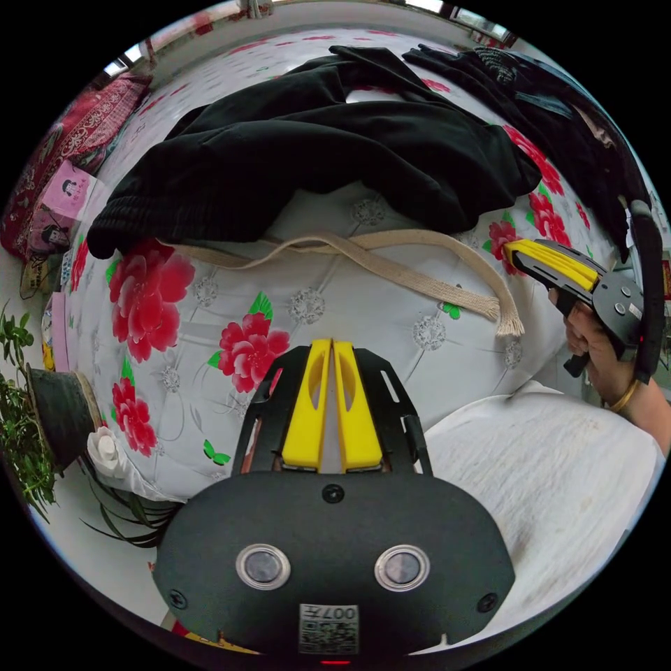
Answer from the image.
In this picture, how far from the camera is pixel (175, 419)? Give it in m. 0.168
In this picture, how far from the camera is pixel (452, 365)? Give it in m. 0.159
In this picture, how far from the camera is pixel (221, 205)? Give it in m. 0.117
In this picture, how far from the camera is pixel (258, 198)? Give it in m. 0.124
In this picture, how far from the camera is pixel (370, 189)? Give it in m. 0.158
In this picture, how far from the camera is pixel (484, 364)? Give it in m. 0.158
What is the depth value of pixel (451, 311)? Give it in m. 0.160
